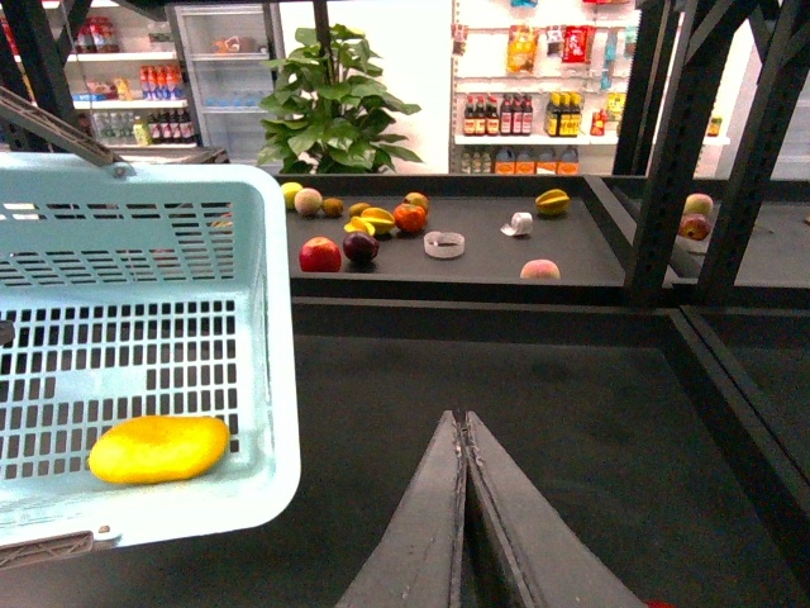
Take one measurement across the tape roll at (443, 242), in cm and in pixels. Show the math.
Physical span ≈ 9.5 cm
Opposite edges: (424, 246), (463, 246)
Span in pixels = 463 - 424 = 39 px
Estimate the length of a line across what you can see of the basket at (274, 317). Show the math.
Physical span ≈ 27.9 cm
Opposite edges: (150, 166), (150, 541)
Span in pixels = 541 - 166 = 375 px
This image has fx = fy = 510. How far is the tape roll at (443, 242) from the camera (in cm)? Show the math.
Depth = focal length · physical span / span in pixels = 510 · 9.5 / 39 = 124.2 cm
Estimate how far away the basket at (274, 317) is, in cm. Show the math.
Depth = focal length · physical span / span in pixels = 510 · 27.9 / 375 = 37.9 cm
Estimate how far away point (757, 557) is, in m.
0.533
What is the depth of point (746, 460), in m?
0.614
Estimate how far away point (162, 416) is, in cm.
48.5
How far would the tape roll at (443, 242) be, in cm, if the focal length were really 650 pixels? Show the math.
Depth = focal length · physical span / span in pixels = 650 · 9.5 / 39 = 158.3 cm
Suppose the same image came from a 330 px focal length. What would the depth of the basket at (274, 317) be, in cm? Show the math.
Depth = focal length · physical span / span in pixels = 330 · 27.9 / 375 = 24.6 cm
